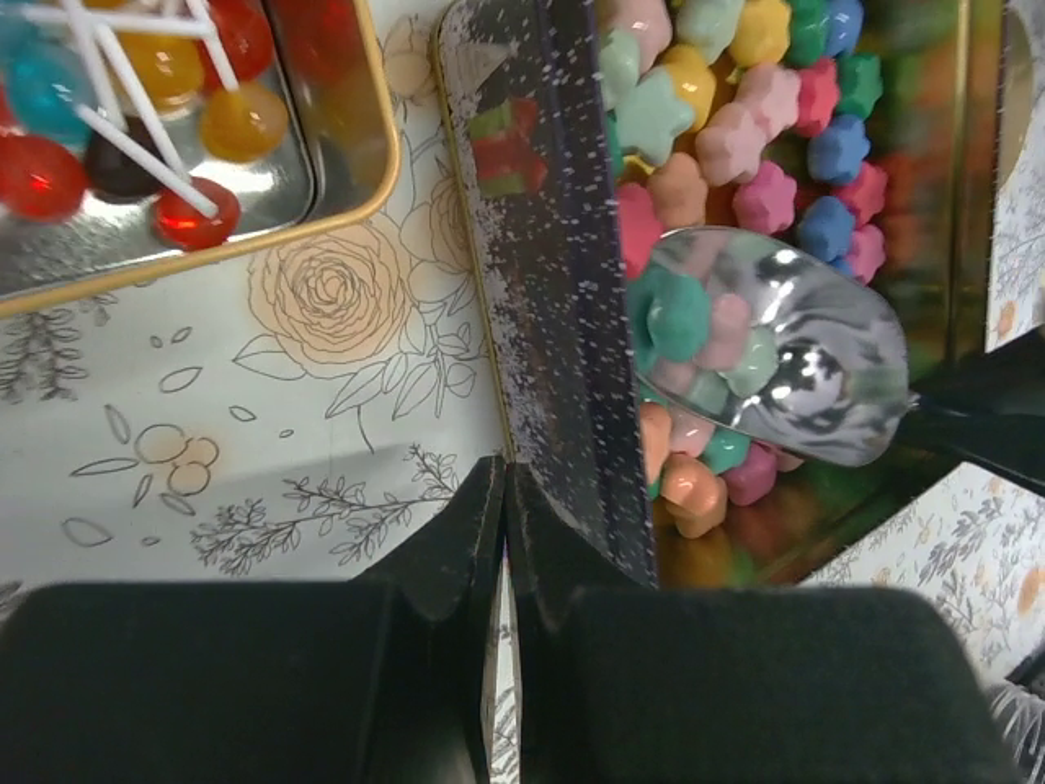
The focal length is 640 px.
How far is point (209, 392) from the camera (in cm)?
13.9
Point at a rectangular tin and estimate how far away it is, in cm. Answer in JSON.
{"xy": [513, 61], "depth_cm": 11.8}
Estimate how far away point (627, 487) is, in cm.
12.5
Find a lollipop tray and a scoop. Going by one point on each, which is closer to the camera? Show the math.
Lollipop tray: at (332, 170), depth ≈ 13.1 cm
Scoop: at (836, 400), depth ≈ 20.9 cm
Compare the depths: 13.1 < 20.9
Closer: lollipop tray
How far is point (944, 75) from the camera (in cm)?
21.2
